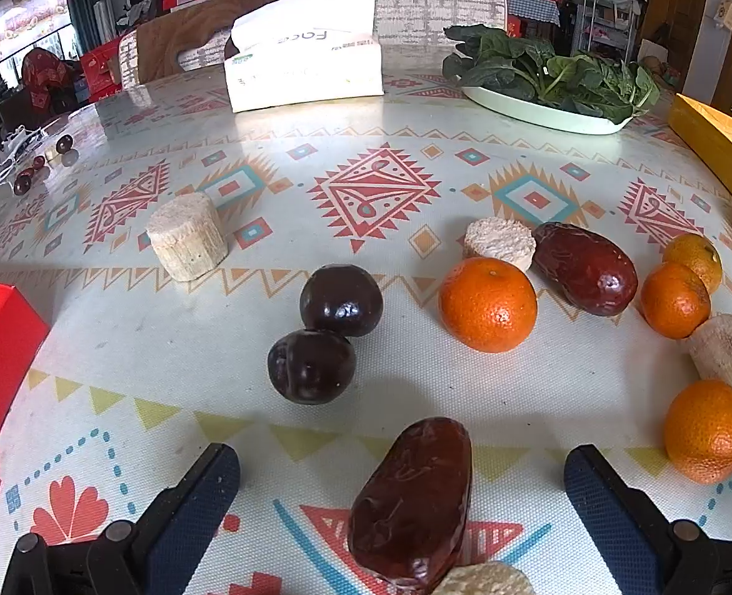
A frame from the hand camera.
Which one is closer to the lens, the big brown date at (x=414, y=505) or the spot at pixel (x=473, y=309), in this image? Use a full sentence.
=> Of the big brown date at (x=414, y=505) and the spot at pixel (x=473, y=309), nearest the camera position is the big brown date at (x=414, y=505).
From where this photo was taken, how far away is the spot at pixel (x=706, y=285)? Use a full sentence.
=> Measured from the camera, the spot at pixel (x=706, y=285) is 12.4 cm away.
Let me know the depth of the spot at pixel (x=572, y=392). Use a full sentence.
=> The spot at pixel (x=572, y=392) appears at a camera distance of 11.9 cm.
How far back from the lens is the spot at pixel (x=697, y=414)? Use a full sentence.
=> In this image, the depth of the spot at pixel (x=697, y=414) is roughly 8.2 cm.
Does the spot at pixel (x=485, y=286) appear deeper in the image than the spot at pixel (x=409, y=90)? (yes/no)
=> no
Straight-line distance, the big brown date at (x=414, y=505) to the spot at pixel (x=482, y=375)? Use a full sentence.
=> From the big brown date at (x=414, y=505) to the spot at pixel (x=482, y=375) it is 6.2 cm.
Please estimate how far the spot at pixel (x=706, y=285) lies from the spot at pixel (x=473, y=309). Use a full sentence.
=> The vector from the spot at pixel (x=706, y=285) to the spot at pixel (x=473, y=309) has a length of 12.0 cm.
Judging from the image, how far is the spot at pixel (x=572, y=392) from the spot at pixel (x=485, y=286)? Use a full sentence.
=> The distance of the spot at pixel (x=572, y=392) from the spot at pixel (x=485, y=286) is about 5.1 cm.
